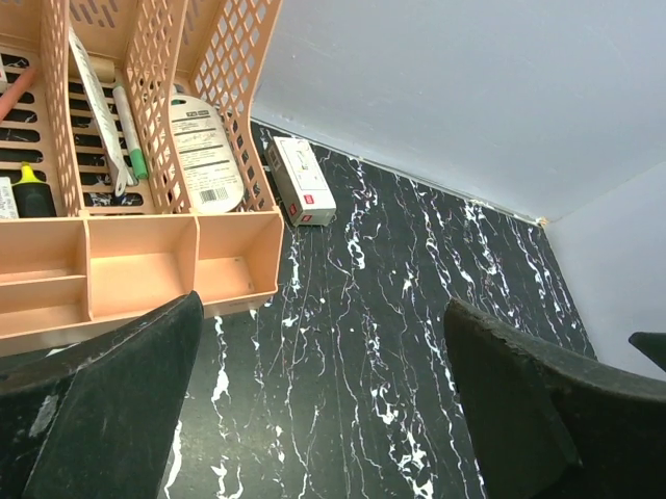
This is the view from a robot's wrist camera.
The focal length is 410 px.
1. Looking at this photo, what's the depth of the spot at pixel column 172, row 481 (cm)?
Its depth is about 31.2 cm.
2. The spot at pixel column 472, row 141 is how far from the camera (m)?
0.691 m from the camera.
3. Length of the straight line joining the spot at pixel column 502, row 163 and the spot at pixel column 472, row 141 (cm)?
Around 9.5 cm, point to point.
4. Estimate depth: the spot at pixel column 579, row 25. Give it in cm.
53.1 cm.
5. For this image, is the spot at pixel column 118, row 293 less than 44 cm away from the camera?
yes
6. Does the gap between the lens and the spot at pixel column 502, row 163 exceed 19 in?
yes
